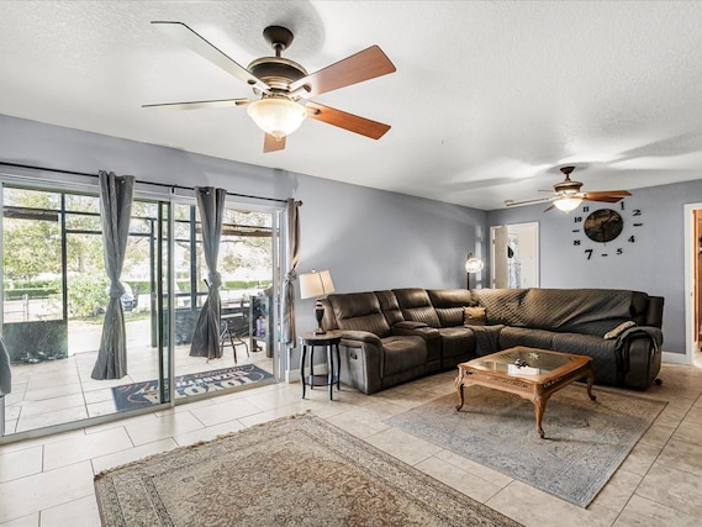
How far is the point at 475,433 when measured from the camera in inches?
117

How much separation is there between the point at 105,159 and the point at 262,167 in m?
1.53

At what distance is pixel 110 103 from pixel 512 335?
4995 mm

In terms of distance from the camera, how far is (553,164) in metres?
4.25

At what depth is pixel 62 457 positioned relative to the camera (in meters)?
2.79

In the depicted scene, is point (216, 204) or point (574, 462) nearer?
point (574, 462)

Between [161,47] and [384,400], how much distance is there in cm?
338

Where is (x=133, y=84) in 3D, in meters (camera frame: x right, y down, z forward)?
(-1.41, -1.17, 2.48)

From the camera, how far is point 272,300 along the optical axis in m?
4.67

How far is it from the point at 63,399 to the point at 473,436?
357 cm

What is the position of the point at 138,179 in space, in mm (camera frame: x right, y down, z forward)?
(-1995, -790, 3586)

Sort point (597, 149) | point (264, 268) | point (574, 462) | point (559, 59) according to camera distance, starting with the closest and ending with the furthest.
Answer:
point (559, 59) → point (574, 462) → point (597, 149) → point (264, 268)

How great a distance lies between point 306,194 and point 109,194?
2.11 m

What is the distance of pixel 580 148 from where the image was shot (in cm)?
367

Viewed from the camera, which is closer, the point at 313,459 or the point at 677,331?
the point at 313,459

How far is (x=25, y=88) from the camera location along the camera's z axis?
2570mm

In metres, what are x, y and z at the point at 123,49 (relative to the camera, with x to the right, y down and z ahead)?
(-1.25, -1.18, 2.10)

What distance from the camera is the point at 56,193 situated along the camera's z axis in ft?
11.0

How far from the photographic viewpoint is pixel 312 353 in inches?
169

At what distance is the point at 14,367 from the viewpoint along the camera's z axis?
3146 millimetres

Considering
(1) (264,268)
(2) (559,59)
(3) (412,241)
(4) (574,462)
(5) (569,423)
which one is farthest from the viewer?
(3) (412,241)

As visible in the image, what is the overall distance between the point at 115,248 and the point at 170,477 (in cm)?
206

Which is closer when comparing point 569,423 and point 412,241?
point 569,423
